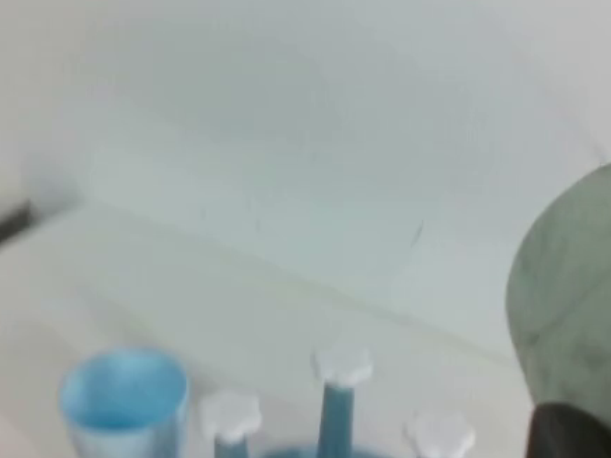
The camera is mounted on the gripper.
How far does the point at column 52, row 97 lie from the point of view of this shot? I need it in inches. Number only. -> 30.2
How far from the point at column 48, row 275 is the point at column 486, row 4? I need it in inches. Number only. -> 17.5
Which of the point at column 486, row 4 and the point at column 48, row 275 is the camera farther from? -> point at column 48, row 275
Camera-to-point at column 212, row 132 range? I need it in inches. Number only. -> 27.1
